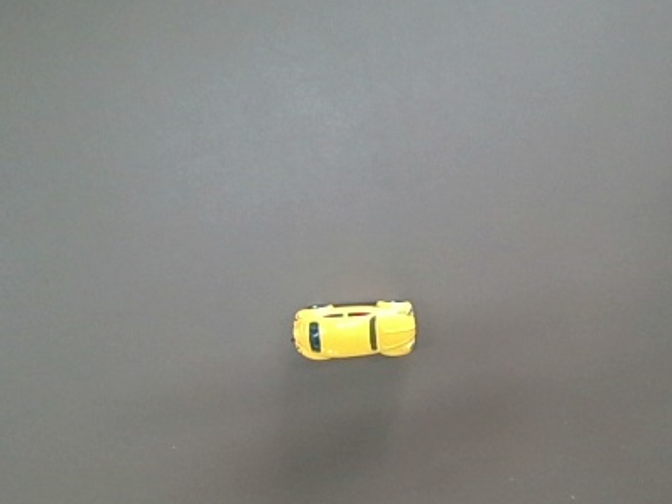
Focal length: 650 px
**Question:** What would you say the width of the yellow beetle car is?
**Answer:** Around 4.7 centimetres, I'd say.

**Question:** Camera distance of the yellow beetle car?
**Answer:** It's roughly 54.9 centimetres from the lens.

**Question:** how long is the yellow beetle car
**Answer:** 10.5 centimetres.

